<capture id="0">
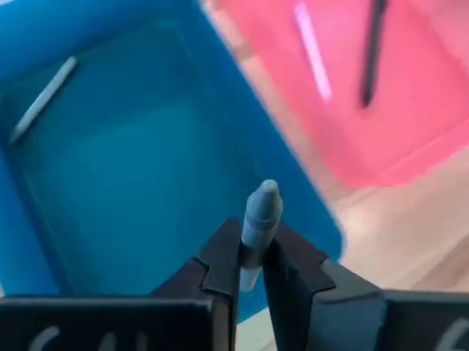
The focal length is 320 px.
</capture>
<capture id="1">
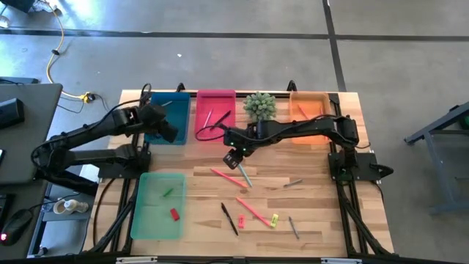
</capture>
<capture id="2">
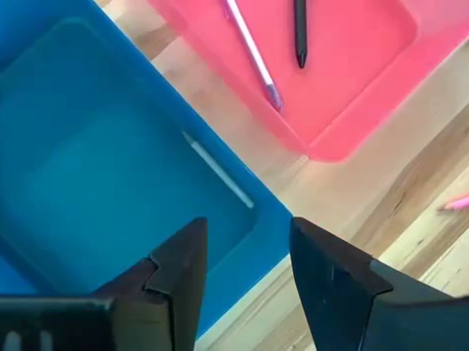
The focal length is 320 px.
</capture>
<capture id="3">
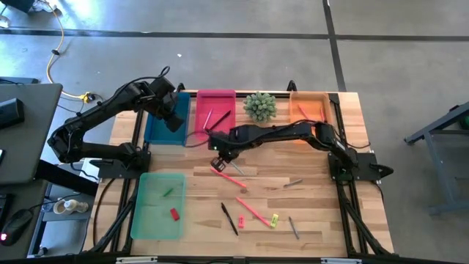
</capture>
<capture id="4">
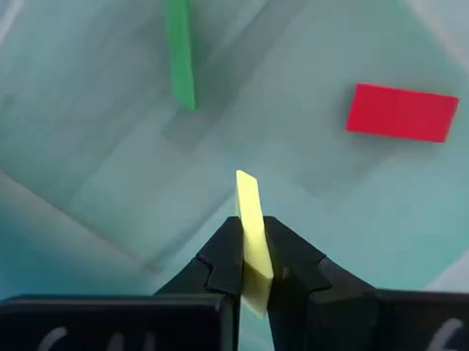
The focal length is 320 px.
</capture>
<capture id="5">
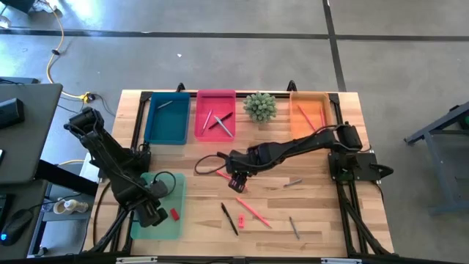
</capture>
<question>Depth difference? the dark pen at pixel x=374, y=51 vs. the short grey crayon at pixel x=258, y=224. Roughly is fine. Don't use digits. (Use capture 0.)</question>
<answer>Twenty-one centimetres.</answer>
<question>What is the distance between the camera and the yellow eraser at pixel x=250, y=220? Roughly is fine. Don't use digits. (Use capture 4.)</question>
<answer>Ten centimetres.</answer>
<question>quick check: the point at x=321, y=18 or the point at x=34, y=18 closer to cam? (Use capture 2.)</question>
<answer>The point at x=34, y=18.</answer>
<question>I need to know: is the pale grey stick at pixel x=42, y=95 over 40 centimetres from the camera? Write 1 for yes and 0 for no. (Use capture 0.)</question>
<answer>0</answer>
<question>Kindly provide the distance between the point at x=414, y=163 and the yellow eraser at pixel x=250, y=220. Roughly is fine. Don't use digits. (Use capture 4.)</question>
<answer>Ten centimetres.</answer>
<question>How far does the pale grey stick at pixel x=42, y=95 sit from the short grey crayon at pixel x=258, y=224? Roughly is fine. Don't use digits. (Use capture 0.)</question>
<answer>Twenty-six centimetres.</answer>
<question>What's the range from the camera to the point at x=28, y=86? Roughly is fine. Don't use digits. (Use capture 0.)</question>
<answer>Twenty-seven centimetres.</answer>
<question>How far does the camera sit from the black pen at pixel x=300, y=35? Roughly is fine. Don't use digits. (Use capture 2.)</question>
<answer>Twenty-seven centimetres.</answer>
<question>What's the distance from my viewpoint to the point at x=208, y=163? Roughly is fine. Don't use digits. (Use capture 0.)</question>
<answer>Twenty-six centimetres.</answer>
